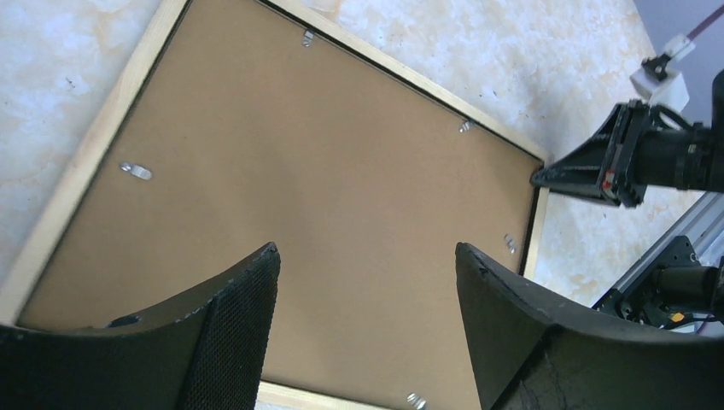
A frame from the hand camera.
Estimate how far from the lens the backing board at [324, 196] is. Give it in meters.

About 0.348 meters from the camera.

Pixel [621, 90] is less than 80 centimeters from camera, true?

Yes.

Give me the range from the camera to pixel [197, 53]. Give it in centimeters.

That's 31.8 centimeters.

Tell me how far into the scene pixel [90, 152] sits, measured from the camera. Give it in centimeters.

It's roughly 27.8 centimeters from the lens.

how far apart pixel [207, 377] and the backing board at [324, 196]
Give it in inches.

That's roughly 10.7 inches.

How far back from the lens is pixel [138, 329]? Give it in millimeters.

Maybe 65 millimeters.

